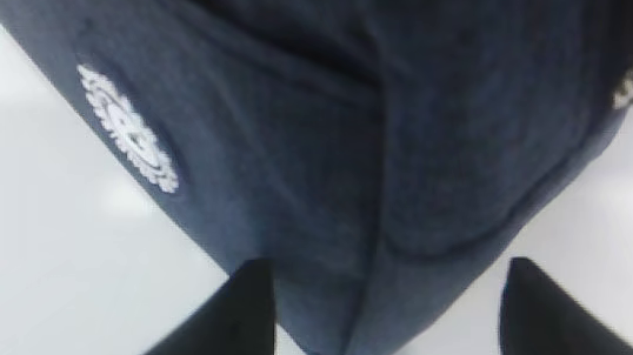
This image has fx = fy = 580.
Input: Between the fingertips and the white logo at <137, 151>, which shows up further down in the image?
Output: the fingertips
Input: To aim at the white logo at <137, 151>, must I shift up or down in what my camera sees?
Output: up
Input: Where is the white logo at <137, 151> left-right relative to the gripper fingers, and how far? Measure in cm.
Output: 5.9 centimetres left
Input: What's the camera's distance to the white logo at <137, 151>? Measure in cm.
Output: 13.5 centimetres
